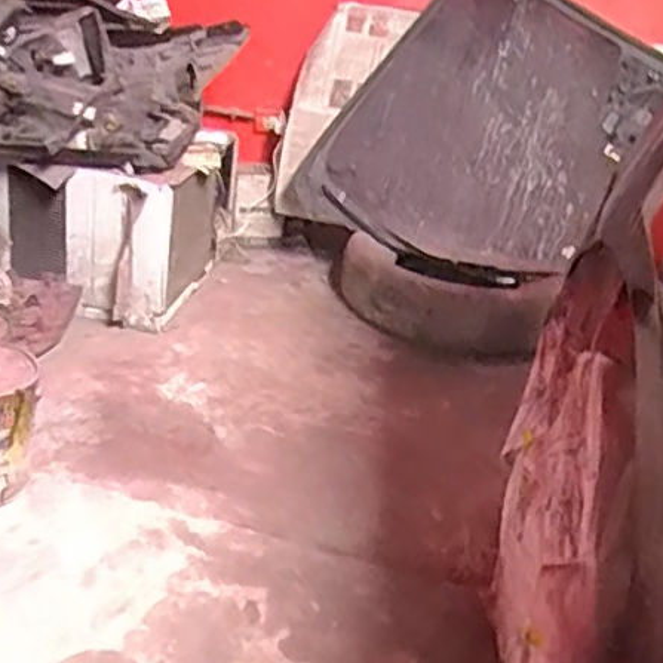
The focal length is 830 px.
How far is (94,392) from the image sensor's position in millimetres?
1615

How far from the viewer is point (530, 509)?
1.10 meters

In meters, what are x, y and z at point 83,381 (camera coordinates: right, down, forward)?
(-0.493, 0.100, 1.627)

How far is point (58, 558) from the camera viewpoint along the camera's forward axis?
3.693 ft

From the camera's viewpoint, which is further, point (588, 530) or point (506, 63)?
point (506, 63)

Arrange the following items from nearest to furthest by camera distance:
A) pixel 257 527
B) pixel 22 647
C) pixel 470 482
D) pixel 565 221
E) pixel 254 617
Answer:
pixel 22 647 → pixel 254 617 → pixel 257 527 → pixel 470 482 → pixel 565 221

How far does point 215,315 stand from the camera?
69.60 inches

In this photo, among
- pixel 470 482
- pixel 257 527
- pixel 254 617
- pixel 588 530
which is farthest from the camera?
pixel 470 482

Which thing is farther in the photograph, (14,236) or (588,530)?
(14,236)

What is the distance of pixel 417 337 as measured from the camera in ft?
5.90

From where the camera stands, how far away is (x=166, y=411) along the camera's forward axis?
1581 millimetres

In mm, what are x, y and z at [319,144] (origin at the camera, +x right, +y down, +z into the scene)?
(-27, -421, 1855)

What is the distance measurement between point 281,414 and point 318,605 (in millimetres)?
503

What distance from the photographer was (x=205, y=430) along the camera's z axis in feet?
5.10

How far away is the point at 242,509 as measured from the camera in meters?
1.38

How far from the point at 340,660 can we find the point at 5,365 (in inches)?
23.88

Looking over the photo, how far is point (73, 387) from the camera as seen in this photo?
5.272 feet

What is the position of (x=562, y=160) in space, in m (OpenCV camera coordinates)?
(0.508, -0.375, 1.830)

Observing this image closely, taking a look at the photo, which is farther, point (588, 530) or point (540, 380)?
point (540, 380)

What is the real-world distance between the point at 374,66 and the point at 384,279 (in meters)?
0.46

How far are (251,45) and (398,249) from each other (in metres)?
0.67

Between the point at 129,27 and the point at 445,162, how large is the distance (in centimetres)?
77.3

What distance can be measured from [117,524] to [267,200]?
95.3cm
